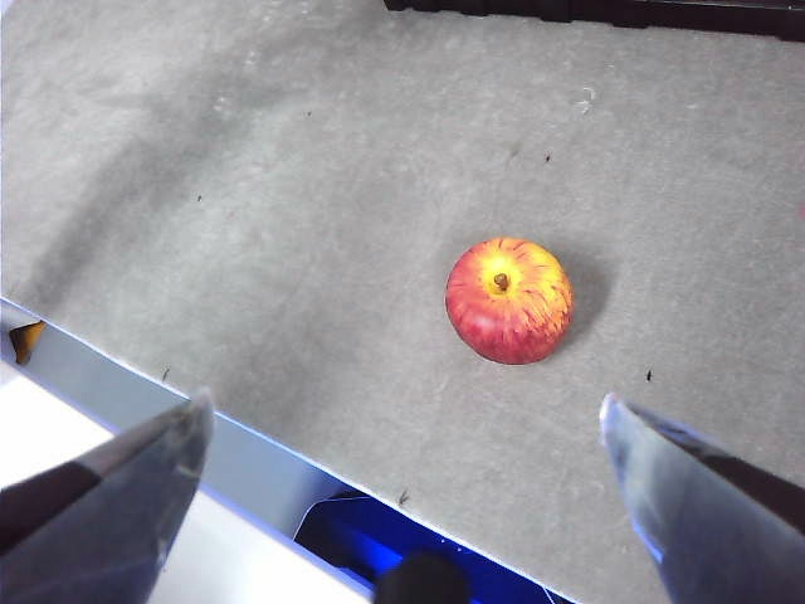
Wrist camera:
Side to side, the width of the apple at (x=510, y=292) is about 6.9 centimetres.
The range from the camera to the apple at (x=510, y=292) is 30.7 centimetres.
